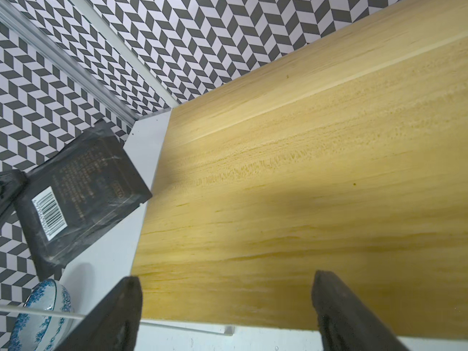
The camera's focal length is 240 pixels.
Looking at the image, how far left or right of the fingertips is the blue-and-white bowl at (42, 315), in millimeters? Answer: Something like 48 millimeters to the left.
